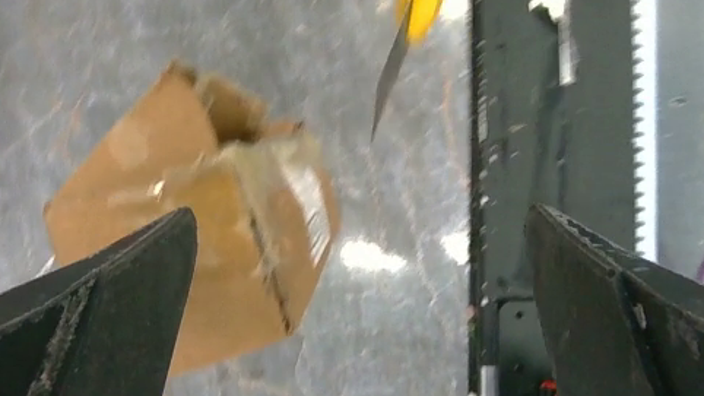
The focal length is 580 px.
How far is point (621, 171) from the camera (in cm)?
42.0
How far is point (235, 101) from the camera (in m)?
0.277
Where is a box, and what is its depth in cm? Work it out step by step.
Position in the image: (197, 146)
Edge pixels: (109, 130), (304, 313)
Apparent size = sqrt((304 - 109)^2 + (313 - 130)^2) = 267 px
Physical size ≈ 9.8 cm
Depth = focal length * physical size / apparent size = 580 * 9.8 / 267 = 21.3 cm
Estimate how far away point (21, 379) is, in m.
0.072
